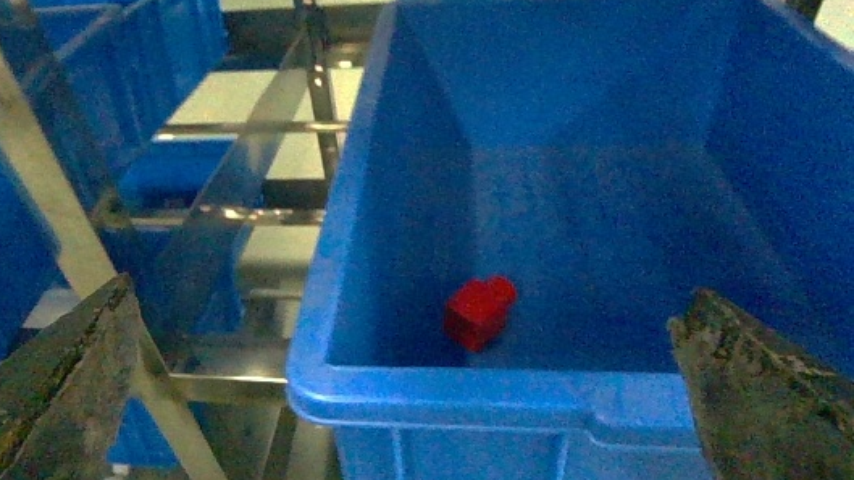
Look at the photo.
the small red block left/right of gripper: Right
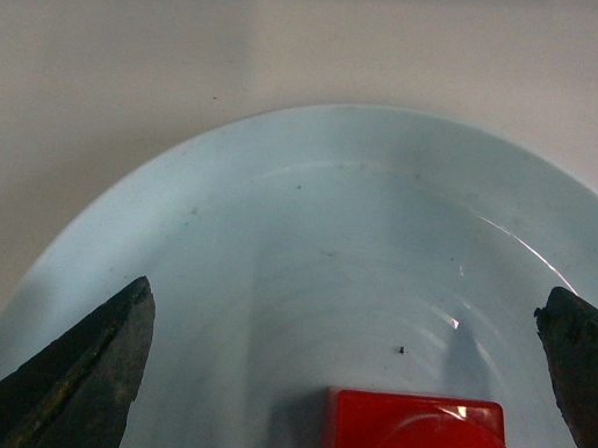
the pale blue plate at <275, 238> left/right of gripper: Left
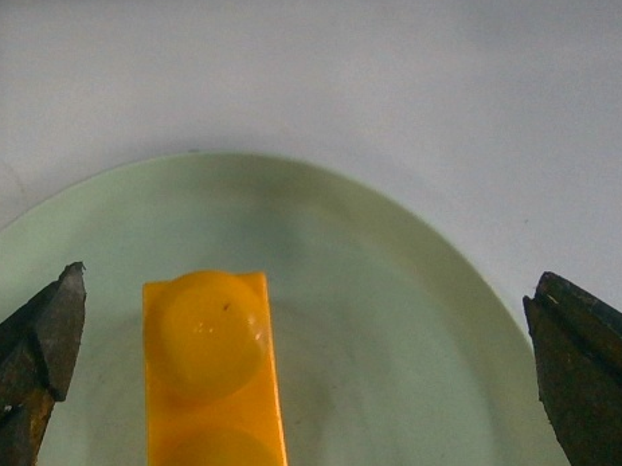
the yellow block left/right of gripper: Left
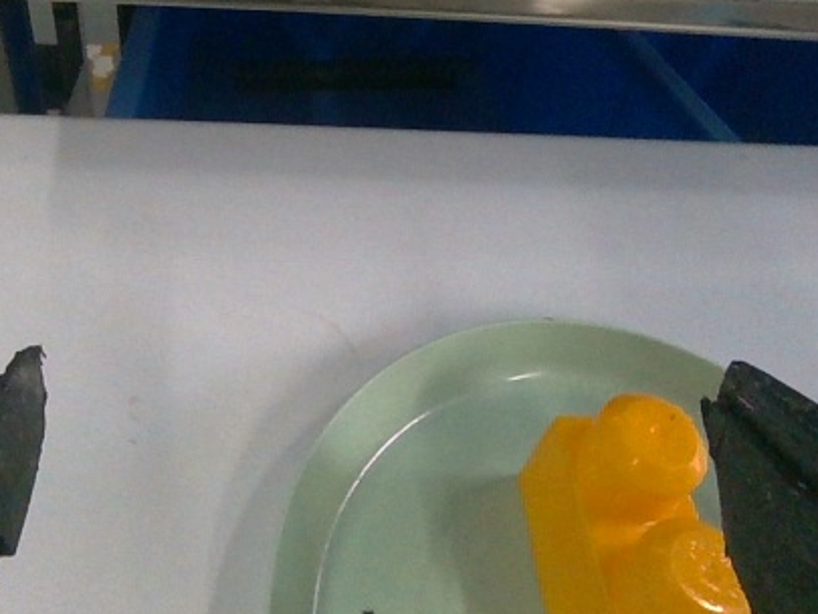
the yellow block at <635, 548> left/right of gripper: Right
